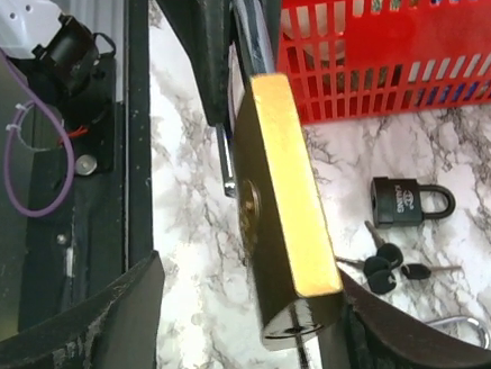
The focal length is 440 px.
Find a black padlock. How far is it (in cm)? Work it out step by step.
Location: (394, 197)
Edge pixels: (372, 203), (455, 203)
Size in pixels = 455 - 372 = 83 px
Real size ≈ 9.3 cm
Depth = focal length × real size / size in pixels = 440 × 9.3 / 83 = 49.3 cm
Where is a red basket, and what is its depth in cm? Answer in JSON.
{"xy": [437, 33], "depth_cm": 40.0}
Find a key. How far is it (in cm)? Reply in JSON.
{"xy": [415, 270], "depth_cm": 45.7}
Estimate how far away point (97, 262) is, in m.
0.523
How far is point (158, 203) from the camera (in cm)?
54.2
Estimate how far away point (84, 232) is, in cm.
53.9
